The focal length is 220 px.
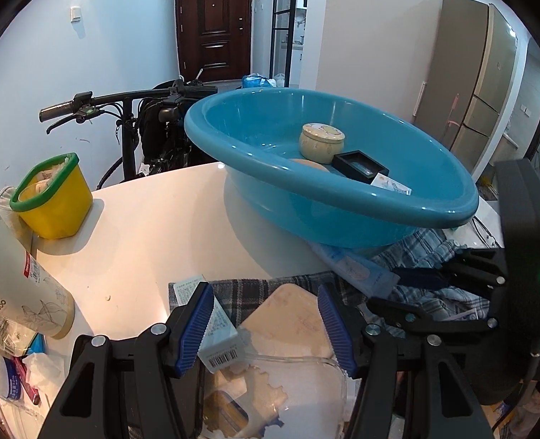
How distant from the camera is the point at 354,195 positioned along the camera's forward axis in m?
0.10

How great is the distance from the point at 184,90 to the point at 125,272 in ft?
1.56

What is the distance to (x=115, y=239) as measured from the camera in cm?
22.0

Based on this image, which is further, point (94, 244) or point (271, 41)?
point (271, 41)

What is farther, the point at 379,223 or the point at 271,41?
the point at 271,41

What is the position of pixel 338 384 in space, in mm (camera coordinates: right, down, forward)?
(45, 104, 106)

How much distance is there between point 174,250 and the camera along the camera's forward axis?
0.714ft

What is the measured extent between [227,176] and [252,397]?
0.877 ft

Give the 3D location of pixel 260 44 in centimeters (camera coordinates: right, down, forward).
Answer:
(-12.4, -254.1, 242.6)

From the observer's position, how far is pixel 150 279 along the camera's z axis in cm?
19.2

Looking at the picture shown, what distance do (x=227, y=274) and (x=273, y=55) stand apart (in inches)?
112.30

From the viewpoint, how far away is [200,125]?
0.504 ft

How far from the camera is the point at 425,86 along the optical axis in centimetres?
114.7

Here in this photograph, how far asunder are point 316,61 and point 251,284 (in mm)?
1370

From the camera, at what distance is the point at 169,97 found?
43.2 centimetres

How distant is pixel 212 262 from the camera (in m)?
0.21

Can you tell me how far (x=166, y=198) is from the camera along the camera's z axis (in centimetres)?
26.8

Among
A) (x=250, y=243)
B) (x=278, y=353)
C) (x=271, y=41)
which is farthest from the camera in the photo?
(x=271, y=41)

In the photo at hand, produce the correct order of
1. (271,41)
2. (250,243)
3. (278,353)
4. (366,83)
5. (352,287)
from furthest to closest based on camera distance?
1. (271,41)
2. (366,83)
3. (250,243)
4. (352,287)
5. (278,353)

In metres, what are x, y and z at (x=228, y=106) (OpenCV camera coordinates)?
(-0.056, -0.156, 0.269)

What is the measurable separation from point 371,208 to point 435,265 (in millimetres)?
200

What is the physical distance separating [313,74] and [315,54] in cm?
14.7

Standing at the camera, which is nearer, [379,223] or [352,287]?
[379,223]
